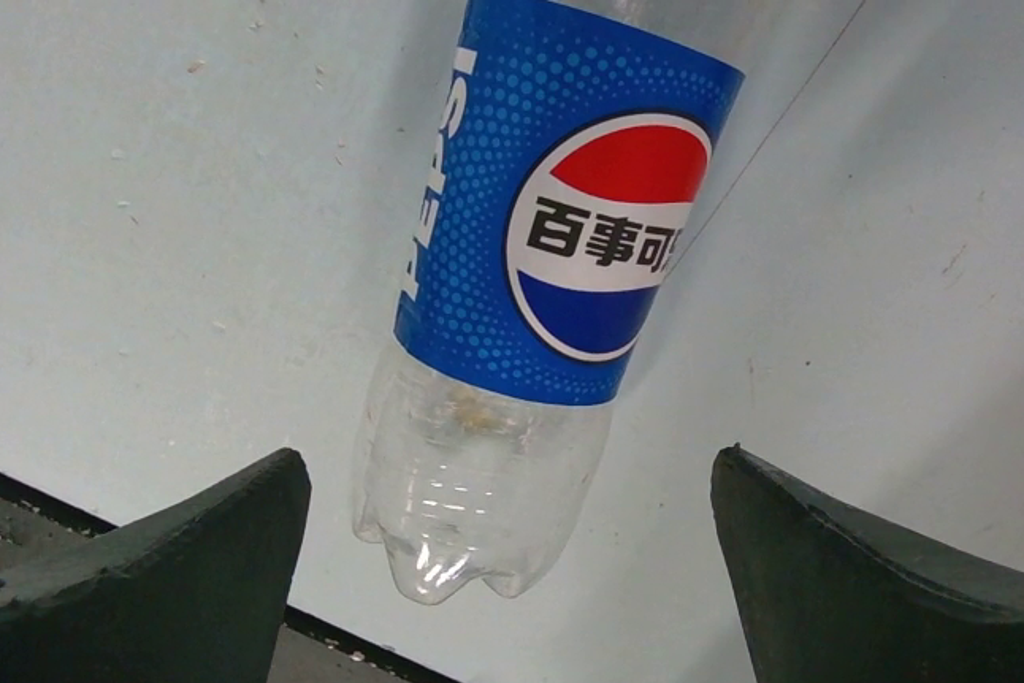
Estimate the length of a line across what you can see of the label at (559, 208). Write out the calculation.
Real size: about 5.6 cm
Edge pixels: (431, 166), (678, 248)
Apparent size = sqrt((678 - 431)^2 + (248 - 166)^2) = 260 px
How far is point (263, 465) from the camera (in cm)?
13.1
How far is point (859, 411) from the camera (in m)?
0.216
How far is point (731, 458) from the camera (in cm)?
13.7
